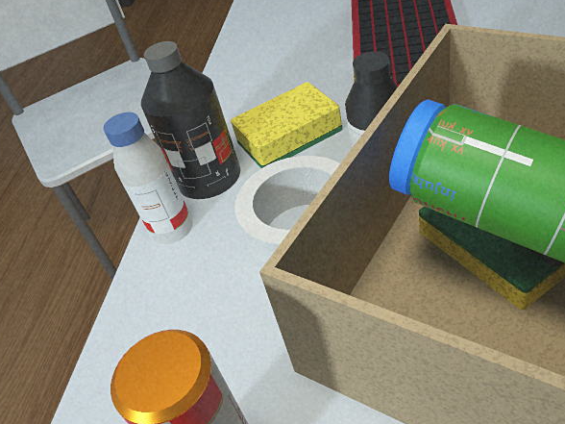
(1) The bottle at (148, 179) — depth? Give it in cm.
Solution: 48.9cm
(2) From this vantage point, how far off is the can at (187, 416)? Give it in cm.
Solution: 27.9cm
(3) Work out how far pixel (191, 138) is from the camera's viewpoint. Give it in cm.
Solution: 52.7cm
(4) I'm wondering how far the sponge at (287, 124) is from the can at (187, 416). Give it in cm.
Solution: 36.4cm
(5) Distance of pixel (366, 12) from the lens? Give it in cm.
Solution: 75.4cm
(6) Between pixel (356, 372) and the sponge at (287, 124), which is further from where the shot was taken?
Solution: the sponge at (287, 124)
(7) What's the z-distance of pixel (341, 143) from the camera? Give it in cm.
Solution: 60.0cm
